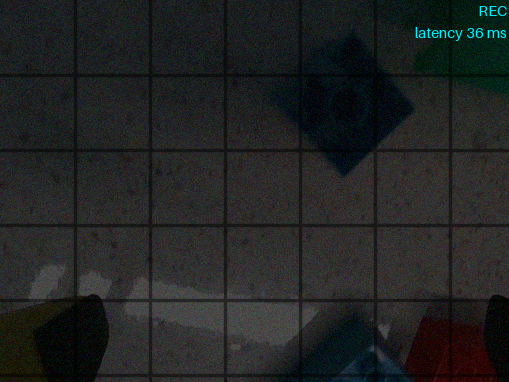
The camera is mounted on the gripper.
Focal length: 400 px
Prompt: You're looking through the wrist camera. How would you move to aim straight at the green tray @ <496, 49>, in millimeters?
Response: right by 54 mm, up by 53 mm

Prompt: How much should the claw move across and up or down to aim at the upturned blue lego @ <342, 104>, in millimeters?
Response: right by 14 mm, up by 34 mm

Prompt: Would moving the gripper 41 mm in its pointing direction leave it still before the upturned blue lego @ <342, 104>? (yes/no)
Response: yes

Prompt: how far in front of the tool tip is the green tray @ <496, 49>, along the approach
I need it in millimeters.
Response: 46 mm

